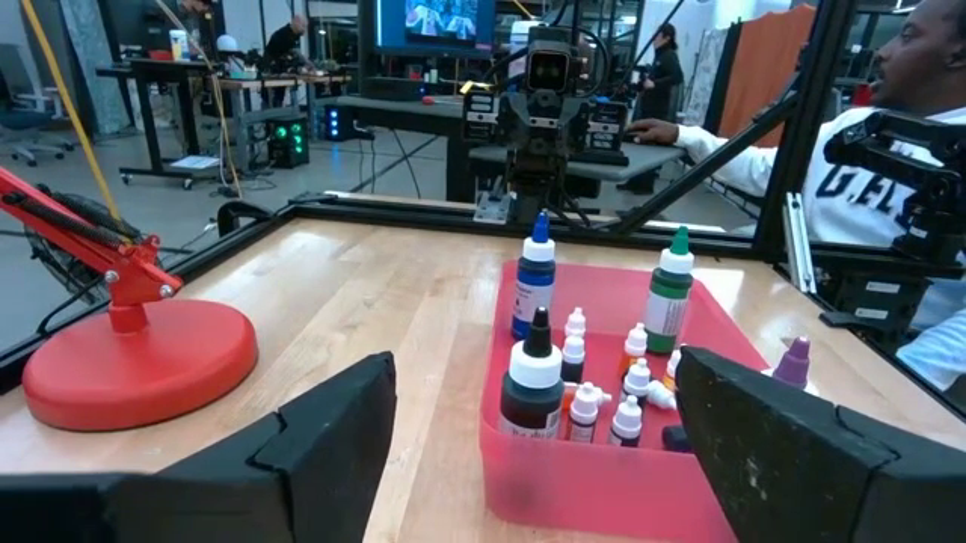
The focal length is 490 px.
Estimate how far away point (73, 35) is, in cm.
324.1
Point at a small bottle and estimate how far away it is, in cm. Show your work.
Position in the image: (672, 279)
Endpoints: (657, 353), (683, 226)
Size in pixels = sqrt((683 - 657)^2 + (353 - 226)^2) = 130 px
True size: about 12.0 cm
Depth = focal length * true size / size in pixels = 490 * 12.0 / 130 = 45.2 cm
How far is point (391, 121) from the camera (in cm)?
126.1
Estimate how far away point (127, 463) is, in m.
0.294
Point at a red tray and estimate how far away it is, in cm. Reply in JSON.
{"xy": [598, 487], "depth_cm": 25.7}
